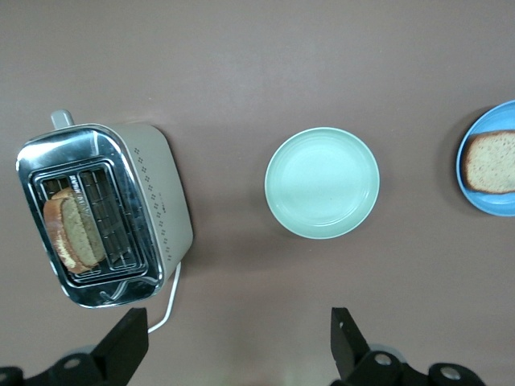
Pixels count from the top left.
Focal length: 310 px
Report the horizontal and vertical correction that brings the gripper in line with the pale green plate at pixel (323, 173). Report lengths in m. Digits only. Count right and up as positive.
Answer: (0.122, 0.069)
Relative to the hand, does the toaster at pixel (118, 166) fall on the left or right?
Answer: left
